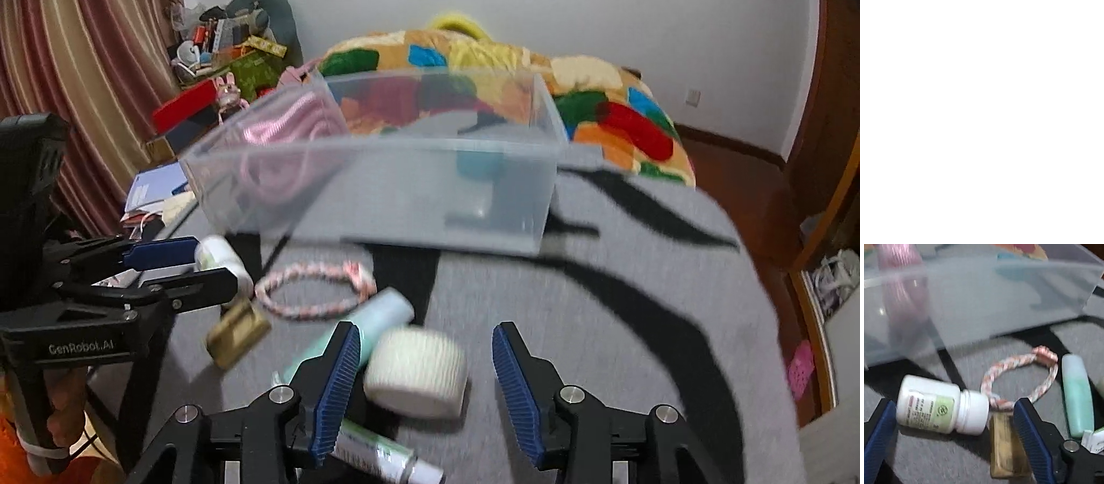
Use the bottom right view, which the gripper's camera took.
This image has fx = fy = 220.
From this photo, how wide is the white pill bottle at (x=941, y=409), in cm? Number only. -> 2.8
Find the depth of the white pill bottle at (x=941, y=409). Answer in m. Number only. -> 0.111
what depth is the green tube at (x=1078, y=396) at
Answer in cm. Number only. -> 14.3
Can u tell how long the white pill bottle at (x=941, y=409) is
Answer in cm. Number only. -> 5.0
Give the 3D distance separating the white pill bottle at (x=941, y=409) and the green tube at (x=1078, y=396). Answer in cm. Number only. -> 10.4
